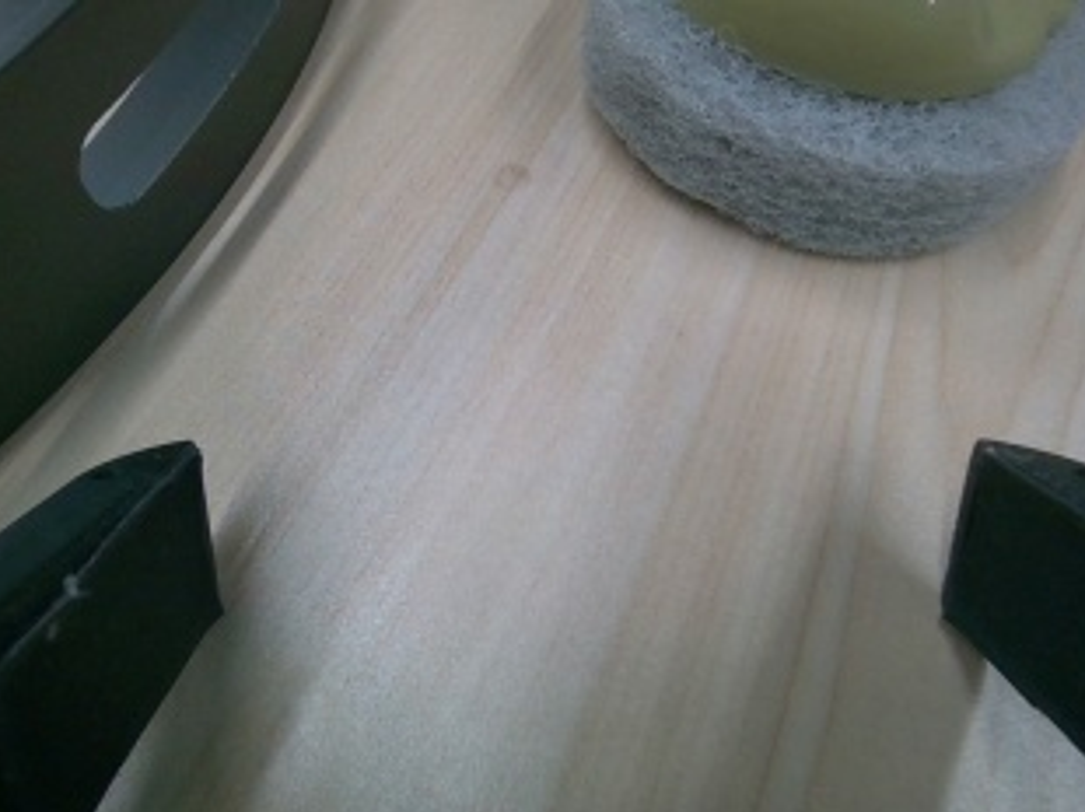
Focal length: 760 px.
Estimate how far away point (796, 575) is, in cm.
10.0
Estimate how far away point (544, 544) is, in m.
0.10
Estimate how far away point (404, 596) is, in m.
0.10
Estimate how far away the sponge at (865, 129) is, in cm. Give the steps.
Physical size ≈ 6.9 cm
Endpoints: (614, 129), (1083, 129)
Apparent size = 1083 − 614 = 469 px
Distance = focal length × physical size / apparent size = 760 × 6.9 / 469 = 11.2 cm
